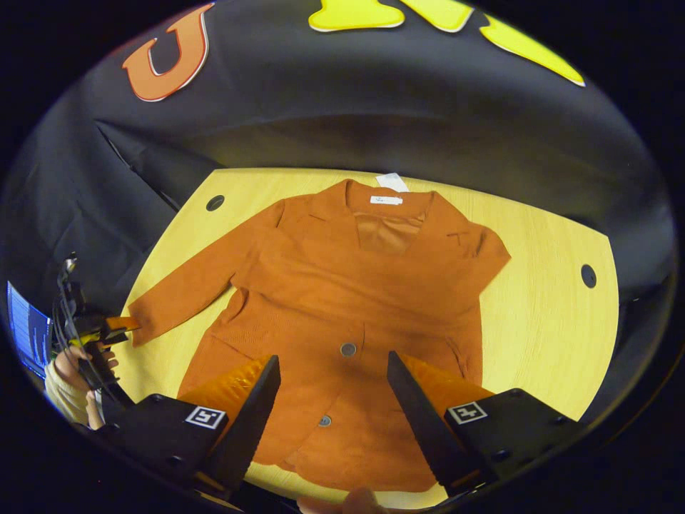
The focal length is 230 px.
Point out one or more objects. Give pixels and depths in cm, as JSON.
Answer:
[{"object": "white collar label", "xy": [386, 200], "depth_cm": 40.0}, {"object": "orange buttoned jacket", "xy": [359, 313], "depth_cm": 29.3}]

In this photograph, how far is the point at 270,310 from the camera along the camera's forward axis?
0.31 meters

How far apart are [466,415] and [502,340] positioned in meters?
0.27

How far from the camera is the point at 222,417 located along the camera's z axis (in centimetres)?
5.8

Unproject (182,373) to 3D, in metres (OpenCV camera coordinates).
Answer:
(-0.281, 0.231, 0.281)

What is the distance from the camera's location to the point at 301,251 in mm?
366

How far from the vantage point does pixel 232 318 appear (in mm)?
318

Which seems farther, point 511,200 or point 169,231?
point 169,231

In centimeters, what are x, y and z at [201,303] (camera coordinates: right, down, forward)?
(-25.0, 9.3, 34.6)

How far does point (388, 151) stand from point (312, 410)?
1.559 feet

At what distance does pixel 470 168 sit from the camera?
1.113 ft

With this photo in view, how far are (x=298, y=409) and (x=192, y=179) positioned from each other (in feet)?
2.60

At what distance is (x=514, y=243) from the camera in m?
0.33

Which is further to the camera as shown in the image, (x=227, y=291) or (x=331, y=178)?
(x=331, y=178)

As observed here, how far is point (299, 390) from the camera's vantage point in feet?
0.82

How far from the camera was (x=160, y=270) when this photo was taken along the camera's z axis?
1.392ft

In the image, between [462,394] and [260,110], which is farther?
[260,110]

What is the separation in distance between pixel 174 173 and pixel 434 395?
877mm
